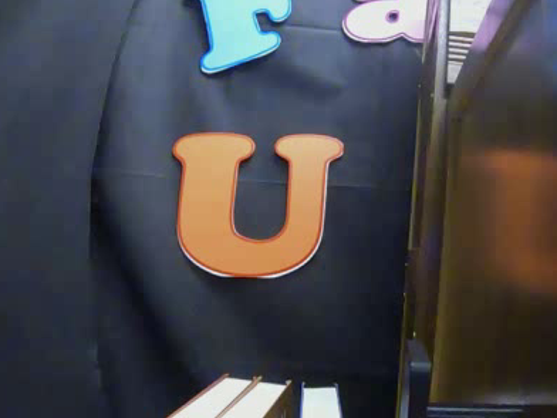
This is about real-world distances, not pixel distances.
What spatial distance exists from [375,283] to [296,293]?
0.459 feet

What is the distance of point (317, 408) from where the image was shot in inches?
15.28

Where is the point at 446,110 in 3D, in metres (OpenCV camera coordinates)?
(0.125, -0.091, 0.330)

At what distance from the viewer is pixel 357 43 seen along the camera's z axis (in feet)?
2.678

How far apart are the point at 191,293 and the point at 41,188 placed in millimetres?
341

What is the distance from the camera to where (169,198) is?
820mm

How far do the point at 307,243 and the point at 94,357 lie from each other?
0.445 meters

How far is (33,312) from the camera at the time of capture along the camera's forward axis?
0.623 m

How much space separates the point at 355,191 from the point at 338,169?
0.172 ft

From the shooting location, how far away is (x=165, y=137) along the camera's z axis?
2.737ft

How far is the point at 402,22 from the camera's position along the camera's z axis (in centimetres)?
80.4

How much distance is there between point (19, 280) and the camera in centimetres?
60.7

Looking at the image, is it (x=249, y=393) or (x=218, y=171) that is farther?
(x=218, y=171)

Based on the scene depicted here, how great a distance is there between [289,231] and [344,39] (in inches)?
16.85

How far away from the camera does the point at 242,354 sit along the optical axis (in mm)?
779

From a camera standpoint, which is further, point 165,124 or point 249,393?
point 165,124

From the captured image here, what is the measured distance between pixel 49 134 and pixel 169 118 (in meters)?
0.243

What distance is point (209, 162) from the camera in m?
0.820

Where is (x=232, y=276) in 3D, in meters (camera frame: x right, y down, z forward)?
(-0.084, 0.131, 0.793)

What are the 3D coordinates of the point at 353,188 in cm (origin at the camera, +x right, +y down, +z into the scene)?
(12.7, -4.1, 78.1)
